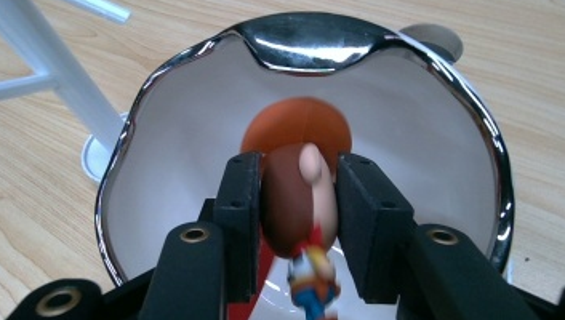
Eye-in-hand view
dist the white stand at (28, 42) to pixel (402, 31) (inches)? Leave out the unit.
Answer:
9.6
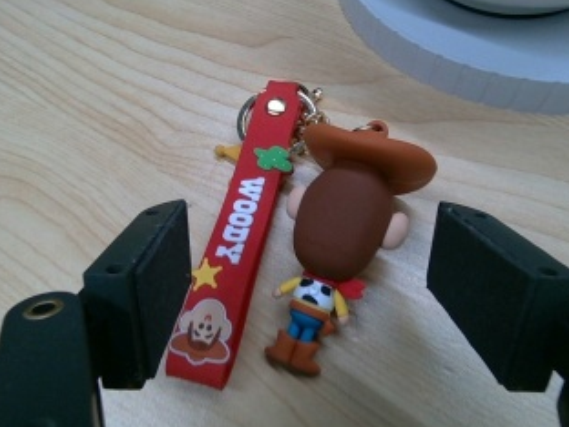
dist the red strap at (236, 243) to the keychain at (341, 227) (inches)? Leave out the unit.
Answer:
1.3
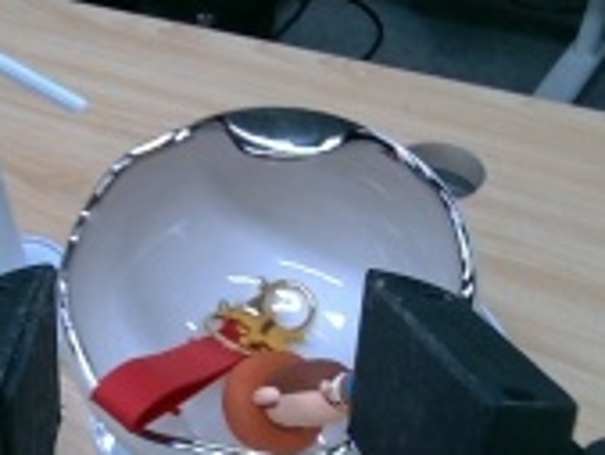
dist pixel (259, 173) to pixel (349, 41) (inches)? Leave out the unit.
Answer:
61.8
